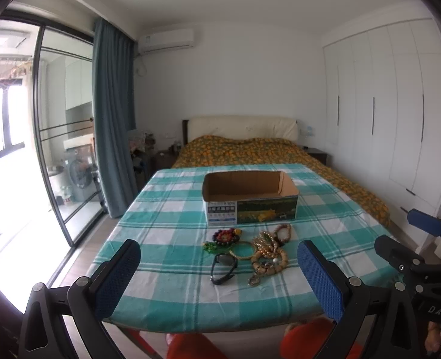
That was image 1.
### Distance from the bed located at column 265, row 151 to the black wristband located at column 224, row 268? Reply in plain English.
Between the black wristband located at column 224, row 268 and the bed located at column 265, row 151, the distance is 2.21m.

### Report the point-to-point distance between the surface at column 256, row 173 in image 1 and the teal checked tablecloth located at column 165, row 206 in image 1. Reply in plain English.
The estimated distance from the teal checked tablecloth located at column 165, row 206 in image 1 to the surface at column 256, row 173 in image 1 is 0.35m.

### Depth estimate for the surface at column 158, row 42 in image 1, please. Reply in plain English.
The distance between the lens and the surface at column 158, row 42 in image 1 is 2.08m.

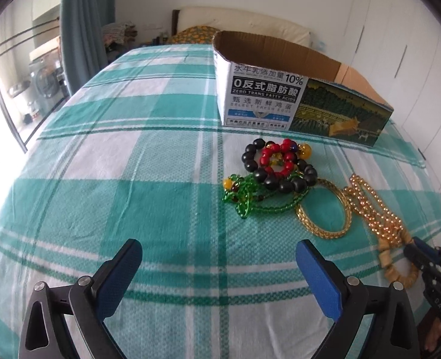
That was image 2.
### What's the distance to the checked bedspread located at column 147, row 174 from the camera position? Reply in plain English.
The distance from the camera to the checked bedspread located at column 147, row 174 is 0.16m.

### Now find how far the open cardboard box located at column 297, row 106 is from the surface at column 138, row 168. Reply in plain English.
Measured in 3D, the distance from the surface at column 138, row 168 to the open cardboard box located at column 297, row 106 is 0.19m.

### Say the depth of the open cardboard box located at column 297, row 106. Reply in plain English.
By my estimate, the open cardboard box located at column 297, row 106 is 0.20m from the camera.

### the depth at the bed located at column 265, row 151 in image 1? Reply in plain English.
The depth of the bed located at column 265, row 151 in image 1 is 2.43m.

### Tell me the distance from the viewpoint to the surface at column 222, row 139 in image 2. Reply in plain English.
From the lens, the surface at column 222, row 139 in image 2 is about 0.20m away.

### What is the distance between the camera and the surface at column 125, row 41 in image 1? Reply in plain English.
Measured from the camera, the surface at column 125, row 41 in image 1 is 1.87m away.

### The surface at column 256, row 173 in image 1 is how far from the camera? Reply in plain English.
The distance between the lens and the surface at column 256, row 173 in image 1 is 0.69m.

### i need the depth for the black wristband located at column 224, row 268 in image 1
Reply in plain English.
The distance from the camera to the black wristband located at column 224, row 268 in image 1 is 0.38m.

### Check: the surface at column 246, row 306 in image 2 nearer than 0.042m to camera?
No.

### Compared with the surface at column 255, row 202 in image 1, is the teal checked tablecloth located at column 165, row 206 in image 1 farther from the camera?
Yes.

